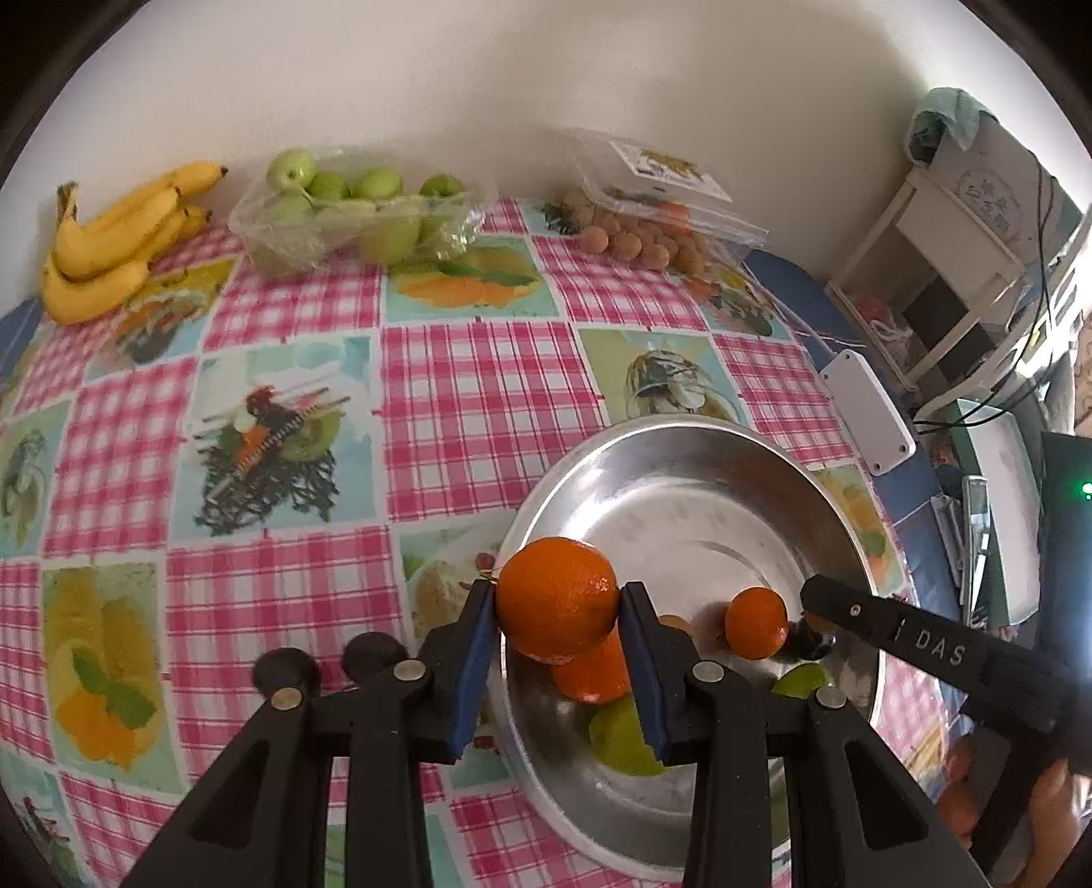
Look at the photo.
<question>The camera defines the axes x right, y down, z forward. What's the position of the tangerine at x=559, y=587 relative to it in inches?</question>
<answer>[0.1, 1.1, 4.4]</answer>
